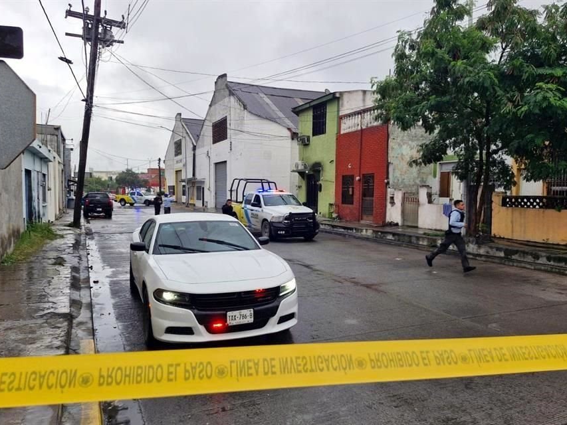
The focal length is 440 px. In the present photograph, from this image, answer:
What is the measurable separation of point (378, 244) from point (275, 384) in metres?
13.1

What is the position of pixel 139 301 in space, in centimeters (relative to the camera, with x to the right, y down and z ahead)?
(-239, 147, 727)

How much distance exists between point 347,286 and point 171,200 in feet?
154

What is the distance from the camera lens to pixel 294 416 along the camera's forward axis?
355 cm

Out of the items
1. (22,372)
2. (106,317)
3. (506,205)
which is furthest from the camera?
(506,205)

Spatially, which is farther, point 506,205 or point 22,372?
point 506,205

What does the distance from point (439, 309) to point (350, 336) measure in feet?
6.66

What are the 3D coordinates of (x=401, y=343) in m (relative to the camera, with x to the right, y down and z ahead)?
(0.96, 1.08, 3.67)

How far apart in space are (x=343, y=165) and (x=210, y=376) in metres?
20.4

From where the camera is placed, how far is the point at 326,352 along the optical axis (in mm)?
3402

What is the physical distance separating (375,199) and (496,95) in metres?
10.3

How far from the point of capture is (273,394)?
12.9ft

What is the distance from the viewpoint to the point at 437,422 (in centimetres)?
347

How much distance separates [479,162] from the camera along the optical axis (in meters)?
12.7

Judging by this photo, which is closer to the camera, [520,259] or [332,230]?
[520,259]

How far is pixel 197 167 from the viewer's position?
4315 centimetres

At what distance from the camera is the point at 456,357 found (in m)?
3.49

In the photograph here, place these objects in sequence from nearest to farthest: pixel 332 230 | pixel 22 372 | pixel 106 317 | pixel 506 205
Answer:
pixel 22 372 → pixel 106 317 → pixel 506 205 → pixel 332 230

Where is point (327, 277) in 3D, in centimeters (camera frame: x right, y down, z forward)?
(91, 136, 923)

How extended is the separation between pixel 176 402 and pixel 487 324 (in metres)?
4.32

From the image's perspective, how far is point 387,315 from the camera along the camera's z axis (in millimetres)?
6438

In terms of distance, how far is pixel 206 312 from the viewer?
14.6ft

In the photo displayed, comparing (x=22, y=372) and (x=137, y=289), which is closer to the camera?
(x=22, y=372)
